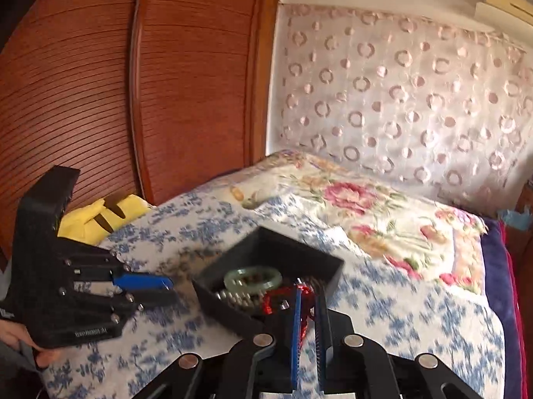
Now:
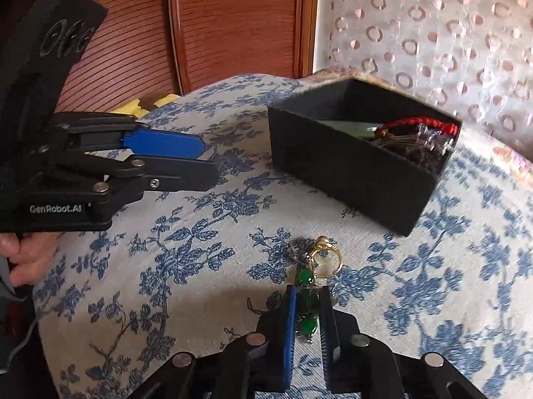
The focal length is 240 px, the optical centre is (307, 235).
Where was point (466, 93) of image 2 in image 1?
[411, 156]
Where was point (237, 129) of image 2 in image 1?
[180, 270]
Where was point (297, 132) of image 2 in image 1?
[210, 300]
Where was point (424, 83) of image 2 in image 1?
[370, 154]
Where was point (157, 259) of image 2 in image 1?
[137, 375]
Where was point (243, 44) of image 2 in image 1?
[196, 135]
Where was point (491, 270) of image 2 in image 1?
hidden
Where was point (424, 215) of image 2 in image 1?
[307, 343]
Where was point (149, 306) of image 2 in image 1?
out of view
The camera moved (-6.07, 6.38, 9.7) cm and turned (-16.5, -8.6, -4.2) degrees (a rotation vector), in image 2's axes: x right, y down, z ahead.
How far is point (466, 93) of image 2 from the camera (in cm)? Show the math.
Same point in image 1: (411, 156)
Lens distortion: too large to triangulate
Depth ≈ 132.0 cm
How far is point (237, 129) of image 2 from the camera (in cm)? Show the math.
Same point in image 1: (180, 270)
Lens distortion: too large to triangulate
Depth ≈ 24.2 cm
